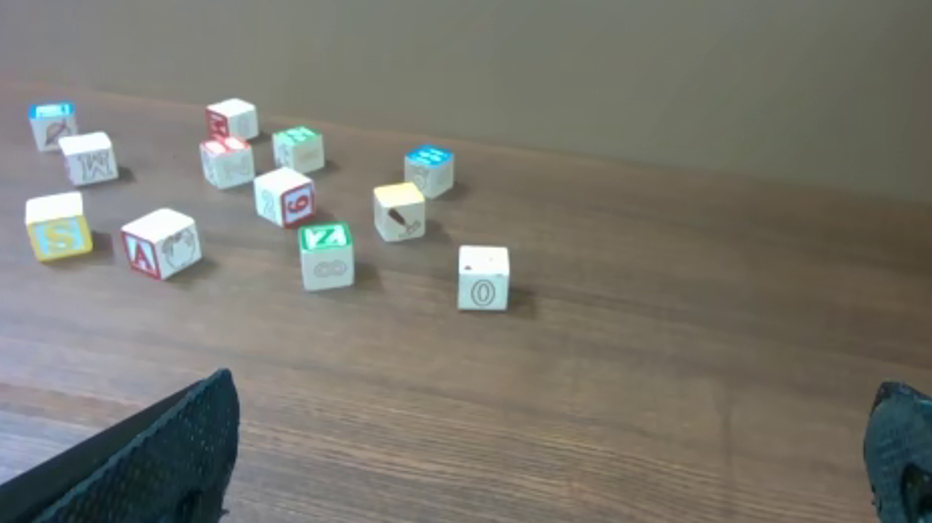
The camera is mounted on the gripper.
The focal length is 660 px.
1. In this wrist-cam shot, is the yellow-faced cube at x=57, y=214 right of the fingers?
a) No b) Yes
a
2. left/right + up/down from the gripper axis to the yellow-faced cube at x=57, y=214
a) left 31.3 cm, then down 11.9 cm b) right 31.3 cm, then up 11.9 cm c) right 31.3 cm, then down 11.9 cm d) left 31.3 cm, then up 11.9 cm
a
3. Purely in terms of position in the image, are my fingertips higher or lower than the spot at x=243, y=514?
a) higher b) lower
a
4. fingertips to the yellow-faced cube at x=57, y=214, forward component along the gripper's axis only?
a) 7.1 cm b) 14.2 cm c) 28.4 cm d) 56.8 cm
c
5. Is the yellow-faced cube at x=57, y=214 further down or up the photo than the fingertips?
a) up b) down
a
